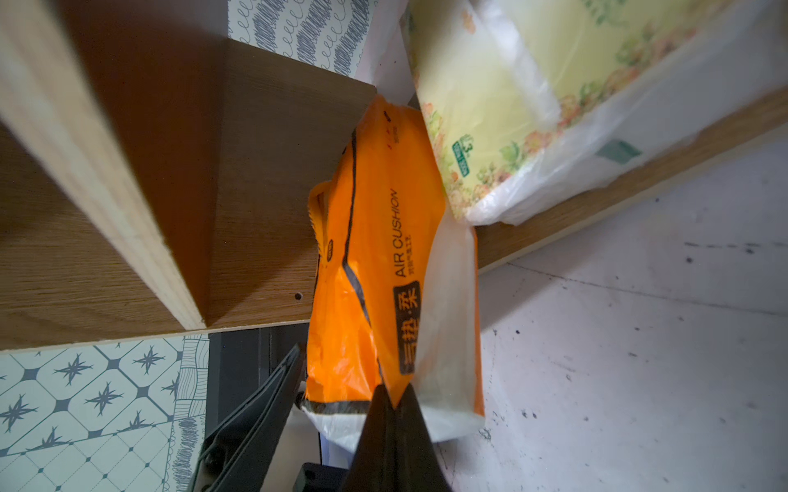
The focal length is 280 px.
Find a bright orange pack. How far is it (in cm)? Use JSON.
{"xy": [395, 308], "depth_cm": 9.3}
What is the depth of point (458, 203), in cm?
11.8
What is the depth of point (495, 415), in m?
0.174
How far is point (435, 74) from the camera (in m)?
0.125
